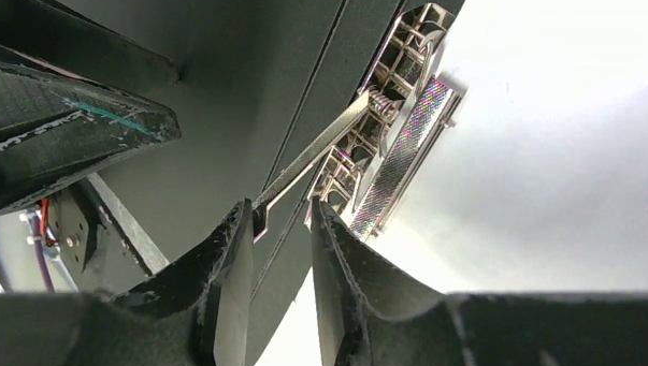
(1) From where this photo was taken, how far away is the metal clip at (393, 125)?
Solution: 15.1 centimetres
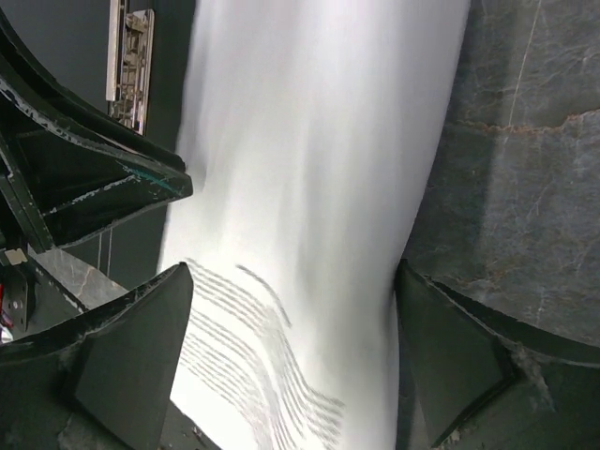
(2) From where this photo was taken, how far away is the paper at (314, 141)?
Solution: 19.0 centimetres
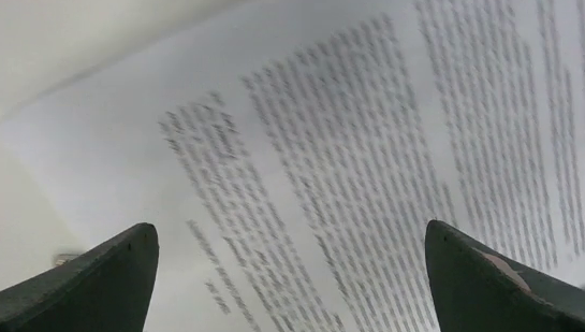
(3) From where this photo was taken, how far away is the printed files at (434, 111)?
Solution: 19.2 centimetres
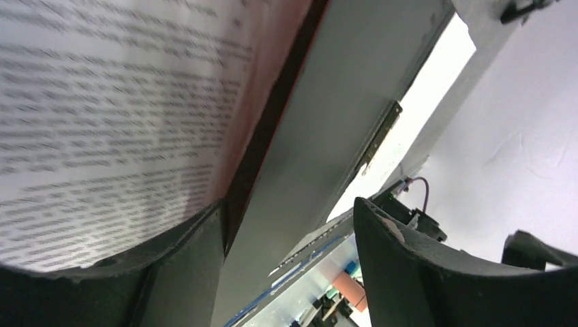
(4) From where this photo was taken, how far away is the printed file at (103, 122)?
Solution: 10.5 centimetres
